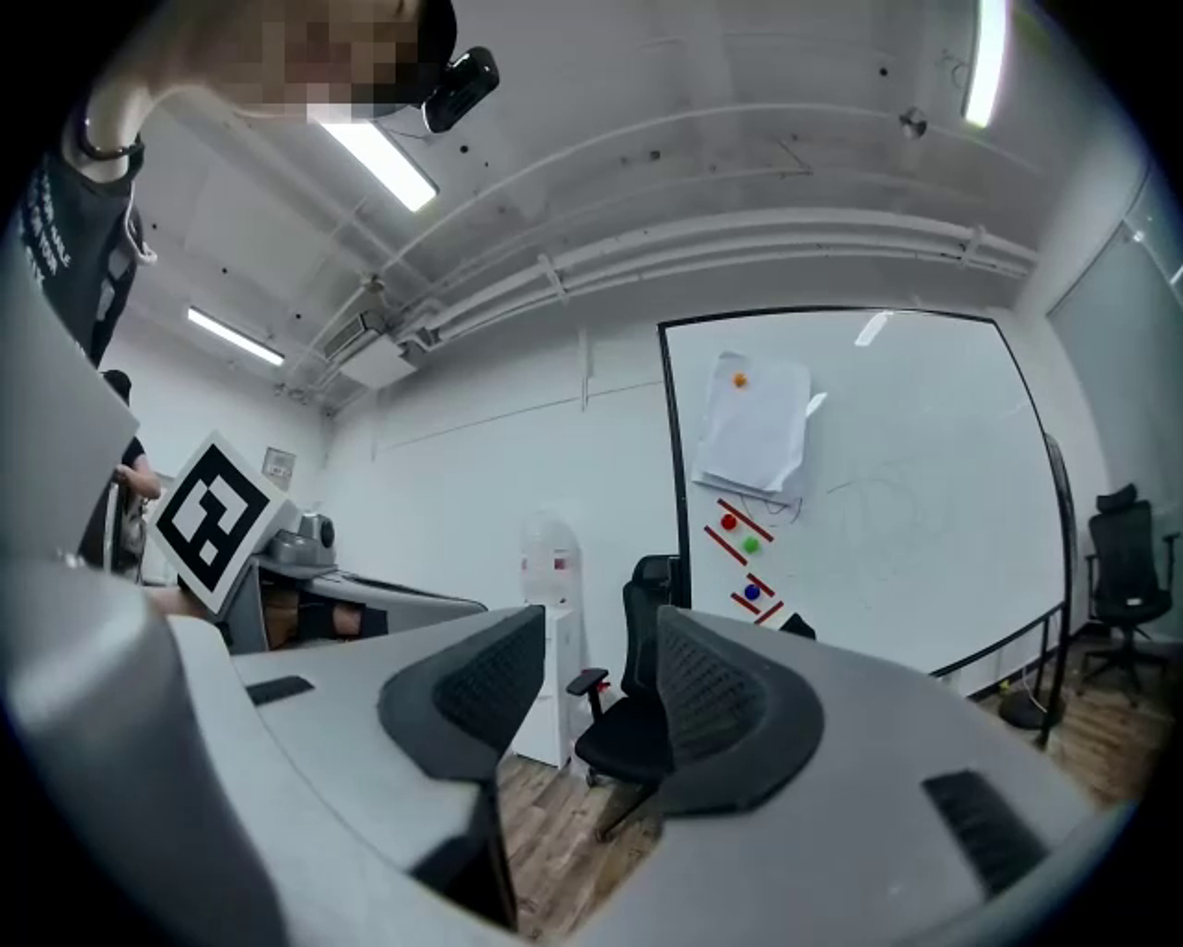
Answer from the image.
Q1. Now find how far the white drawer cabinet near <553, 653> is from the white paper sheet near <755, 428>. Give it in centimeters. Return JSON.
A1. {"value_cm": 129.3}

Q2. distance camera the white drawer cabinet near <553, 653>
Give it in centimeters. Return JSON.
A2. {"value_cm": 119.1}

